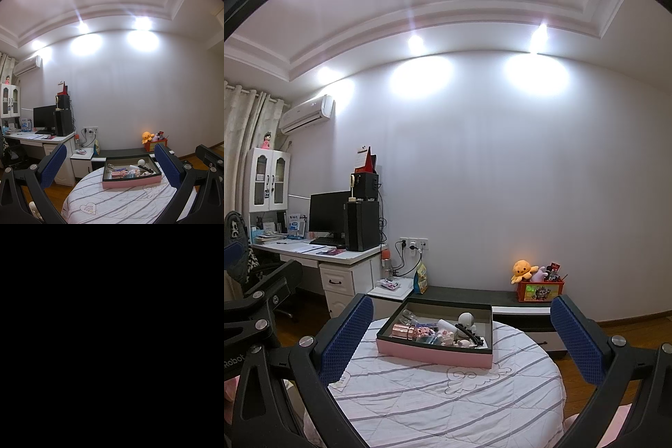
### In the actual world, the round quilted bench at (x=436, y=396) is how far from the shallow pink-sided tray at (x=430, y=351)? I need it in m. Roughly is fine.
0.1 metres

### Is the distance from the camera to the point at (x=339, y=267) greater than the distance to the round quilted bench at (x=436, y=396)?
yes

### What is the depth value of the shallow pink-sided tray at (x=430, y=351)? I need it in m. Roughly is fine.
0.4 metres

